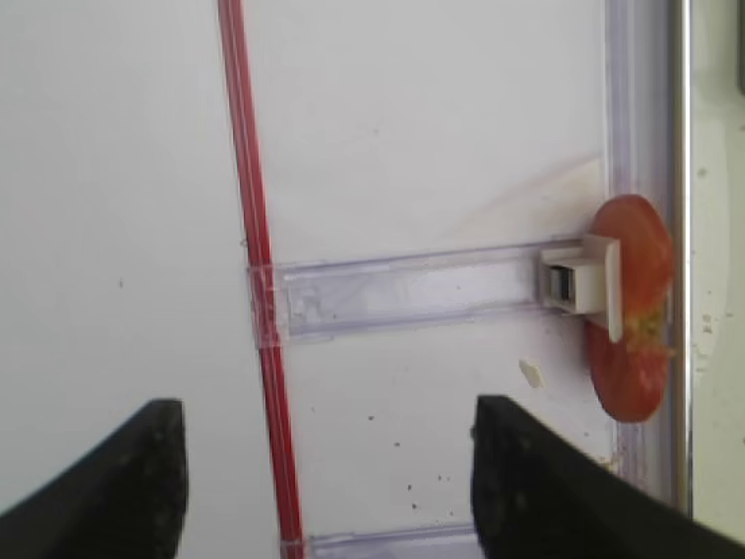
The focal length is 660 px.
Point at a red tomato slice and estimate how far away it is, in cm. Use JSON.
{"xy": [631, 367], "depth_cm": 26.1}
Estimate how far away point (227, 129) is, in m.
0.297
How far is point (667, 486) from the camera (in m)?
0.322
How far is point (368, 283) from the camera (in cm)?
30.9
